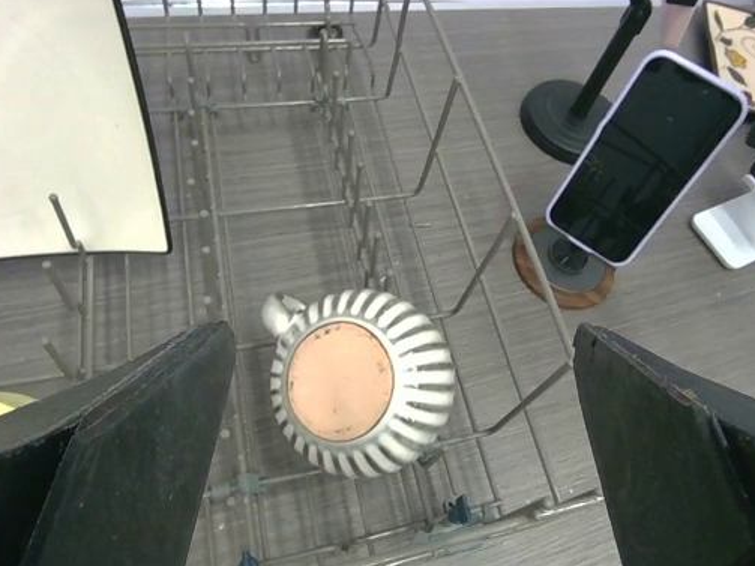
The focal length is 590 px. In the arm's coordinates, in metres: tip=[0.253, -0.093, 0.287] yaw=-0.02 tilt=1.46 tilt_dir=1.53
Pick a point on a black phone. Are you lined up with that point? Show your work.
Black phone: pixel (676, 113)
Where the gripper would land if it went straight down: (324, 520)
Error right in the image ≈ 0.201 m
Error up in the image ≈ 0.227 m
Image right, in the arm's axes = (cos(yaw), sin(yaw)) = (cos(-0.02), sin(-0.02)) = (1.000, -0.020)
Image up, in the arm's axes = (-sin(yaw), cos(yaw)) = (0.020, 1.000)
Move = error right · image right + error up · image up = 0.201 · (1.000, -0.020) + 0.227 · (0.020, 1.000) = (0.206, 0.223) m
New position = tip + move = (0.253, -0.093) + (0.206, 0.223) = (0.459, 0.130) m
Distance to move = √(0.206² + 0.223²) = 0.304 m
Lined up (within 0.02 m)? 0.304 ≥ 0.02, so no
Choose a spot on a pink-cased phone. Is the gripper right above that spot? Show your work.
Pink-cased phone: pixel (676, 17)
Where the gripper would land if it went straight down: (324, 520)
Error right in the image ≈ 0.235 m
Error up in the image ≈ 0.344 m
Image right, in the arm's axes = (cos(yaw), sin(yaw)) = (cos(-0.02), sin(-0.02)) = (1.000, -0.020)
Image up, in the arm's axes = (-sin(yaw), cos(yaw)) = (0.020, 1.000)
Move = error right · image right + error up · image up = 0.235 · (1.000, -0.020) + 0.344 · (0.020, 1.000) = (0.242, 0.339) m
New position = tip + move = (0.253, -0.093) + (0.242, 0.339) = (0.495, 0.246) m
Distance to move = √(0.242² + 0.339²) = 0.417 m
Lined up (within 0.02 m)? 0.417 ≥ 0.02, so no
